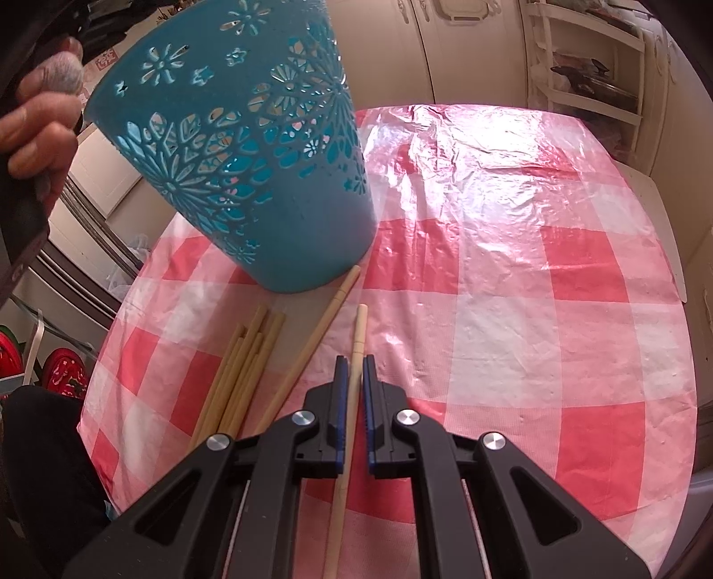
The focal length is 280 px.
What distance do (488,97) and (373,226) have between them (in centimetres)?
99.5

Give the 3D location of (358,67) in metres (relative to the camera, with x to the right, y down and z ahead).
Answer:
(0.007, -0.873, 0.766)

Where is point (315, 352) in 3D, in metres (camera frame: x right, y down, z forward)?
(-0.021, 0.029, 0.142)

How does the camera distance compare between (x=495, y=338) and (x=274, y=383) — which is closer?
(x=495, y=338)

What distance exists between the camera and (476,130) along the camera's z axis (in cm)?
21.7

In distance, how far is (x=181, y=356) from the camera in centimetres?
16.8

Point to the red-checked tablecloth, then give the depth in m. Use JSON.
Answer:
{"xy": [513, 276], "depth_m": 0.131}

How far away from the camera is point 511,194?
0.16 m

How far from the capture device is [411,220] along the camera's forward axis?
0.570 ft

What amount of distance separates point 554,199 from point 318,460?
0.21m

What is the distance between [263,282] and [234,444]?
11.4 centimetres

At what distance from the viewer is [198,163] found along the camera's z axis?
0.268ft

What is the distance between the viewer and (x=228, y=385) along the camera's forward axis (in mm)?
141

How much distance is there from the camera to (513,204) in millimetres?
157

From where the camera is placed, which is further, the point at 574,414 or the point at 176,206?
the point at 176,206

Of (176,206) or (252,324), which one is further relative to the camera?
(252,324)

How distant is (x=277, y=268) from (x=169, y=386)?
0.12 meters

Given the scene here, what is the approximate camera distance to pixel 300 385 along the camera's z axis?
13.3 cm
